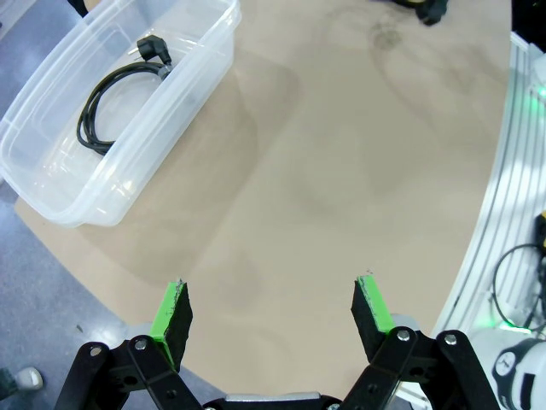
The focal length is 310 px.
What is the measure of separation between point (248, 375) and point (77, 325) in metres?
1.256

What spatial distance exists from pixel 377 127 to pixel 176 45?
320mm

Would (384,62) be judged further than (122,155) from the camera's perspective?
Yes

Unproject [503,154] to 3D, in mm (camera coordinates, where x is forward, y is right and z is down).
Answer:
(533, 506, -123)

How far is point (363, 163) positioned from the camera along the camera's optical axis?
0.372 metres

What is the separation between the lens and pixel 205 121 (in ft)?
1.278

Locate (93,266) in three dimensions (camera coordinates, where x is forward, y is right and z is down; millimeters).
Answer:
(345, -226, 70)

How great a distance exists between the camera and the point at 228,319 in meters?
0.328

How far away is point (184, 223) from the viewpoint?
0.356 meters

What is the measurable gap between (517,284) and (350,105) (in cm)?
48.7

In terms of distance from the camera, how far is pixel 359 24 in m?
0.434

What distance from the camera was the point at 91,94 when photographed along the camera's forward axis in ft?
1.206

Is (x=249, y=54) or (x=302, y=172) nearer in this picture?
(x=302, y=172)

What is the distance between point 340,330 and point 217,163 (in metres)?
0.245

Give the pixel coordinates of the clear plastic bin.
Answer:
(183,64)

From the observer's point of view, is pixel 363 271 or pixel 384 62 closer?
pixel 363 271

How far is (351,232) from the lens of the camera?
1.150 ft

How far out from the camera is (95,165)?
0.367m
